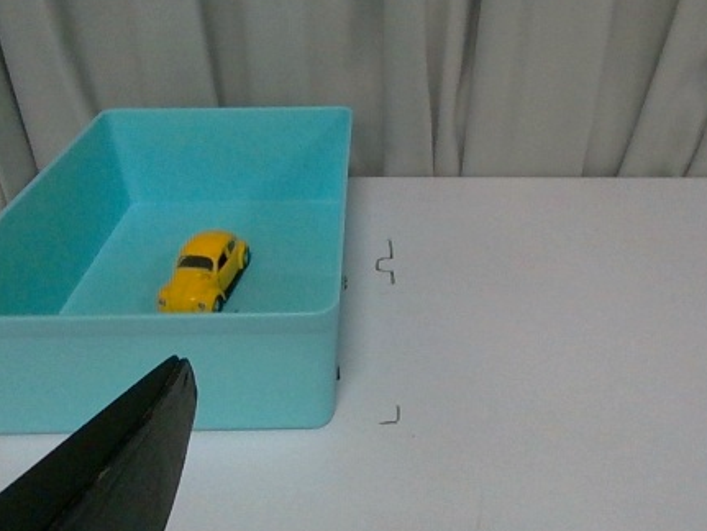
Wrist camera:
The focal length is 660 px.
Q1. the spot at 61,136 or the spot at 443,513 nearer to camera
A1. The spot at 443,513, by the look of it.

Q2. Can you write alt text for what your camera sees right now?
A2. A small yellow toy car sits inside an open turquoise bin on a white table in front of grey curtains.

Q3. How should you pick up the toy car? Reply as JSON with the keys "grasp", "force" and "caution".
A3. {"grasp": "from above, with the fingers closing on the two long sides of the body", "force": "gentle but firm", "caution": "avoid hitting the bin walls, and expect the car might roll if nudged"}

Q4. Please report the distance between the lens and the spot at 107,20.
A4. Somewhere near 22.7 in.

Q5. distance camera the yellow beetle toy at pixel 204,269
A5. 19.0 in, roughly.

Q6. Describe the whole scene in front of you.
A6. I'm looking at a white tabletop with pale grey curtains hanging behind it. An open turquoise bin stands on the left with a toy vehicle inside, while the right side of the table is clear apart from a few dark marks drawn on the surface. A dark gripper finger pokes in at the lower left.

Q7. The spot at 556,246 — depth?
A7. About 23.6 in from the camera.

